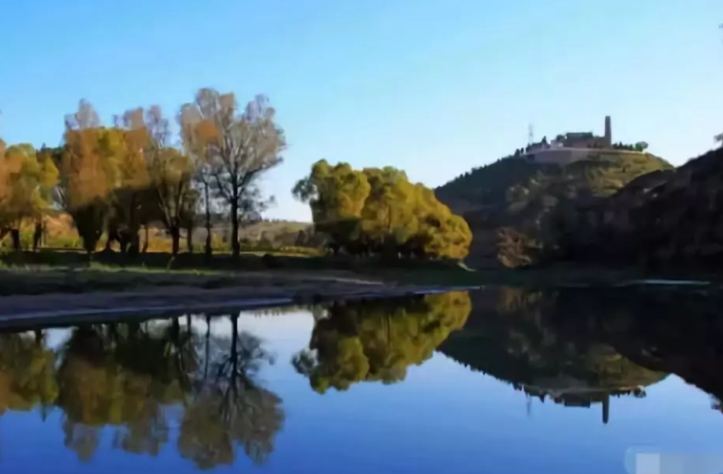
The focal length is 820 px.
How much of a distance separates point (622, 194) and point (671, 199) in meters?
13.5

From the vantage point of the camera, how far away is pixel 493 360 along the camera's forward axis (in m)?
17.0

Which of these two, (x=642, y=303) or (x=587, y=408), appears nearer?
(x=587, y=408)

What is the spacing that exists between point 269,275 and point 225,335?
23.7 m

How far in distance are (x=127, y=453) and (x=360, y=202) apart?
5421 cm

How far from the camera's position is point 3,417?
34.0 feet

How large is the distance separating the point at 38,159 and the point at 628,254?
47354mm

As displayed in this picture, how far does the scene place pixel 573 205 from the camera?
259 feet

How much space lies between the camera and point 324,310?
3150cm

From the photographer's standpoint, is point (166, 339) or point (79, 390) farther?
point (166, 339)

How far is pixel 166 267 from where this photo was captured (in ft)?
164

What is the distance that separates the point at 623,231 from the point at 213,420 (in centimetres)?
6415

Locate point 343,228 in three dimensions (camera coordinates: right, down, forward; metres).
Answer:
(-1.35, -0.66, 60.21)

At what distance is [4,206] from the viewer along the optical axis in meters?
53.4

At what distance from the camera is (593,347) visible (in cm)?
1913

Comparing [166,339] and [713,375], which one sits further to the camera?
[166,339]

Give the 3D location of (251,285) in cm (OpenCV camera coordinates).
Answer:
(-516, 230, 3845)

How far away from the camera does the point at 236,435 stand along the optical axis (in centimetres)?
926

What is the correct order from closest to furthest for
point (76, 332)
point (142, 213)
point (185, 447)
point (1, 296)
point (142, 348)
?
point (185, 447)
point (142, 348)
point (76, 332)
point (1, 296)
point (142, 213)

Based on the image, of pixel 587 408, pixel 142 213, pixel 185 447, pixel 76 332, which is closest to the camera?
pixel 185 447

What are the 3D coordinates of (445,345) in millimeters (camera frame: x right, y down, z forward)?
(2027, 2612, 19686)

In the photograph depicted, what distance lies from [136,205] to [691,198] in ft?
131

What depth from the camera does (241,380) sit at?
45.3 ft
